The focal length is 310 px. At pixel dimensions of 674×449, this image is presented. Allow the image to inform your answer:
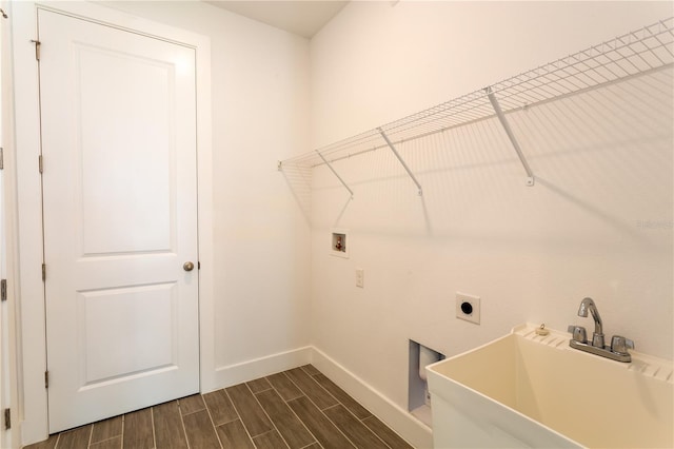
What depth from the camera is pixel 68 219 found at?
1775mm

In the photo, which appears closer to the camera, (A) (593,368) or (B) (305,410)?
(A) (593,368)

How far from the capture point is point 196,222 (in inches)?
83.3

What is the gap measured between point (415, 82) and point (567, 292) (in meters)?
1.19

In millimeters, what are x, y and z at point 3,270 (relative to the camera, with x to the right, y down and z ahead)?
(-1650, 227, 1542)

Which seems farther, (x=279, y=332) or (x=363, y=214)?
(x=279, y=332)

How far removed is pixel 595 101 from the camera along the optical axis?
1019mm

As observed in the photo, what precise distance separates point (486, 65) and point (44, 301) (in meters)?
2.53

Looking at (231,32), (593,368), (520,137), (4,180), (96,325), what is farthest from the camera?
(231,32)

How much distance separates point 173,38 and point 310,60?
1.02 meters

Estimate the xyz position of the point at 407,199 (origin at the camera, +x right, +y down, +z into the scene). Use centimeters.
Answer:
(38, -14, 170)

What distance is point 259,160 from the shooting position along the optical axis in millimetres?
2363

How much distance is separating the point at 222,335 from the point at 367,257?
46.9 inches

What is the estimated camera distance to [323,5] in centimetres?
215

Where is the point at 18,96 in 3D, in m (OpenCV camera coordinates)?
(-1.67, -0.67, 1.63)

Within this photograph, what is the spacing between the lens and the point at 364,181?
200 cm

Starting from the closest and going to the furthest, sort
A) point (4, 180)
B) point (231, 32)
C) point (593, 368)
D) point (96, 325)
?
point (593, 368)
point (4, 180)
point (96, 325)
point (231, 32)

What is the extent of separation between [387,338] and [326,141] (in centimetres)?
146

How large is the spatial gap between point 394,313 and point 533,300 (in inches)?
30.5

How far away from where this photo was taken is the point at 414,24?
1.63 m

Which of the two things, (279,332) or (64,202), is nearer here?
(64,202)

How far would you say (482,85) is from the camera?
4.34 feet

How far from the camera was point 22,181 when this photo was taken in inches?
64.9
